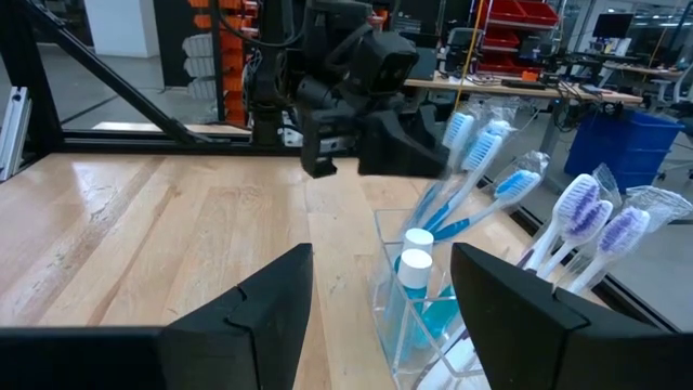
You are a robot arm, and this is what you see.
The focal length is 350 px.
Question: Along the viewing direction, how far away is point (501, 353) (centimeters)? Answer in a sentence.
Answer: Looking through the camera, point (501, 353) is about 8 cm away.

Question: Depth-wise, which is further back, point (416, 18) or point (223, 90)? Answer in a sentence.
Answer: Of point (416, 18) and point (223, 90), the more distant from the viewpoint is point (416, 18).

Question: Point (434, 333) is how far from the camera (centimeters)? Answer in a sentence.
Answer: Measured from the camera, point (434, 333) is 26 cm away.

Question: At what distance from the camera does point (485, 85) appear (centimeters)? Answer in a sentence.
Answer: In camera coordinates, point (485, 85) has a depth of 229 cm.

